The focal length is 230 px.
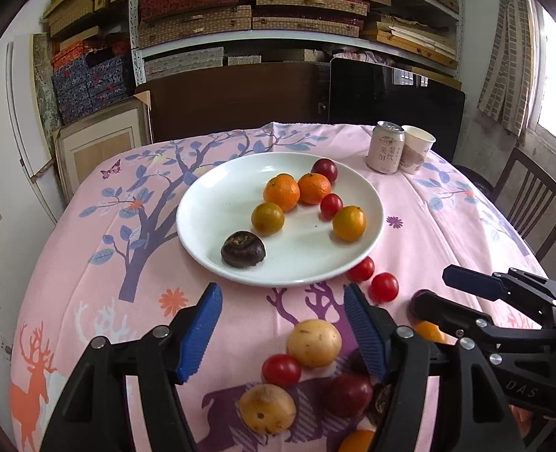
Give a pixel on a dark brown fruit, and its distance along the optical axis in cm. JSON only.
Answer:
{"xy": [243, 248], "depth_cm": 22.1}

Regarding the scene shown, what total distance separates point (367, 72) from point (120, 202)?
110.1 cm

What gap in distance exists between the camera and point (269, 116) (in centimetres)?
101.7

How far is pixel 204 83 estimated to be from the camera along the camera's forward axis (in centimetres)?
87.0

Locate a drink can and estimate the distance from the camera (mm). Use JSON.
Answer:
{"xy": [385, 151], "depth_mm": 364}

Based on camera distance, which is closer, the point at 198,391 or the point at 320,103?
the point at 198,391

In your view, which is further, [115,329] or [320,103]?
[320,103]

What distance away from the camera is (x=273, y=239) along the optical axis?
263 millimetres

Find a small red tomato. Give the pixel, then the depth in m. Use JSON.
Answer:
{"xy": [331, 205], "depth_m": 0.267}

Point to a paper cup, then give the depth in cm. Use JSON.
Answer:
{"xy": [416, 154], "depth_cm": 36.3}

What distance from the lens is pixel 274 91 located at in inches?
37.25

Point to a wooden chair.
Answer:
(535, 208)

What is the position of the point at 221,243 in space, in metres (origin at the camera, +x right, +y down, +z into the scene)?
(-0.065, 0.020, 0.258)

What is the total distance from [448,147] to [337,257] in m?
1.478

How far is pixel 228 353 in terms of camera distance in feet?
0.569

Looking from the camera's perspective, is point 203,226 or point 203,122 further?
point 203,122

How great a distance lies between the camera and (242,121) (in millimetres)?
1010

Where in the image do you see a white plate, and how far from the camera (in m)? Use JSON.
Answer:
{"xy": [211, 223], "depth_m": 0.280}

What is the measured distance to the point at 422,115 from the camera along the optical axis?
99.6cm

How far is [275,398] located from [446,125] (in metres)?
1.573

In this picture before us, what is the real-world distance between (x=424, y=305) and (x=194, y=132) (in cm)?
111.4

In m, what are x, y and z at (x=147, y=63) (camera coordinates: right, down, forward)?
(-0.631, -0.784, 0.762)

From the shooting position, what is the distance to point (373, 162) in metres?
0.394
